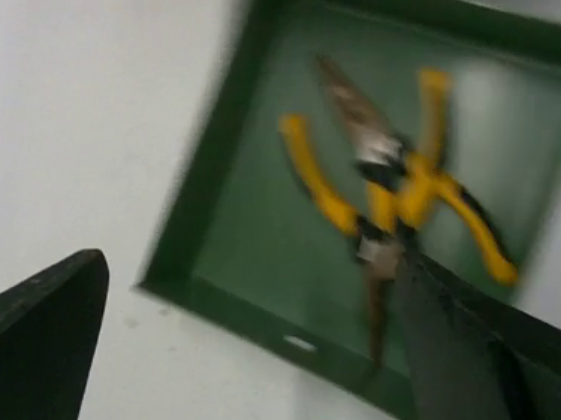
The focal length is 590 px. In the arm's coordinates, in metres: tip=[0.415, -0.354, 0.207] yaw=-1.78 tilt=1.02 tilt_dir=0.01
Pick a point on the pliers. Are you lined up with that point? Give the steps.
Pliers: pixel (394, 192)
Where the gripper would land, going straight down: (376, 258)
Offset right in the image ≈ 0.012 m
Offset up in the image ≈ 0.036 m
Image right, in the arm's axes = (cos(yaw), sin(yaw)) = (cos(-1.78), sin(-1.78)) = (-0.208, -0.978)
Image up, in the arm's axes = (-sin(yaw), cos(yaw)) = (0.978, -0.208)
Move = offset right × image right + offset up × image up = 0.012 × (-0.208, -0.978) + 0.036 × (0.978, -0.208) = (0.033, -0.019) m
New position = tip + move = (0.415, -0.354) + (0.033, -0.019) = (0.448, -0.373) m
Length of the move = √(0.033² + (-0.019)²) = 0.038 m
Lined up (within 0.02 m)? 0.038 ≥ 0.02, so no
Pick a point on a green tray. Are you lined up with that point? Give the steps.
Green tray: pixel (223, 154)
Where the gripper would land, going straight down: (376, 258)
Offset right in the image ≈ -0.091 m
Offset up in the image ≈ 0.063 m
Image right, in the arm's axes = (cos(yaw), sin(yaw)) = (cos(-1.78), sin(-1.78)) = (-0.208, -0.978)
Image up, in the arm's axes = (-sin(yaw), cos(yaw)) = (0.978, -0.208)
Move = offset right × image right + offset up × image up = -0.091 × (-0.208, -0.978) + 0.063 × (0.978, -0.208) = (0.081, 0.076) m
New position = tip + move = (0.415, -0.354) + (0.081, 0.076) = (0.496, -0.278) m
Length of the move = √(0.081² + 0.076²) = 0.111 m
Lined up (within 0.02 m)? 0.111 ≥ 0.02, so no
